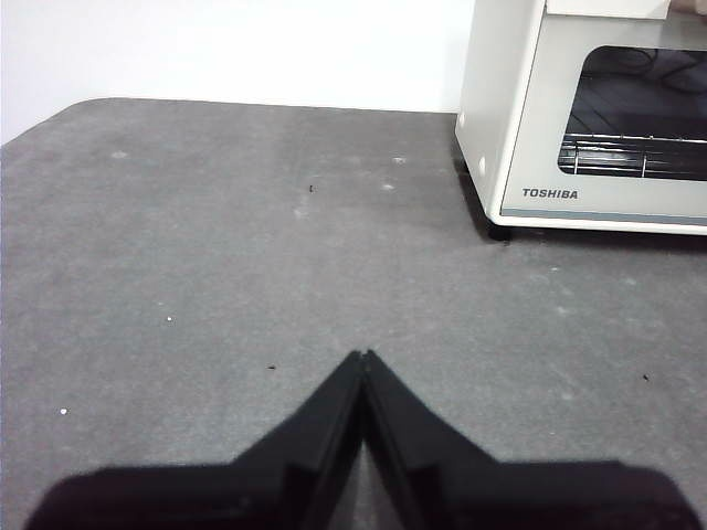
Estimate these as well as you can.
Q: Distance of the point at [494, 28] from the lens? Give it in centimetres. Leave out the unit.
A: 40.5
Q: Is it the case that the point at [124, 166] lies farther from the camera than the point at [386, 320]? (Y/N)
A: Y
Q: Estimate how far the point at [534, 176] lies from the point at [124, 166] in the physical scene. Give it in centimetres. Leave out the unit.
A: 39.1
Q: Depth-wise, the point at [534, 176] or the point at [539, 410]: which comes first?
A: point at [539, 410]
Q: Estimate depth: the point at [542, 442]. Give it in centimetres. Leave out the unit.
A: 25.2
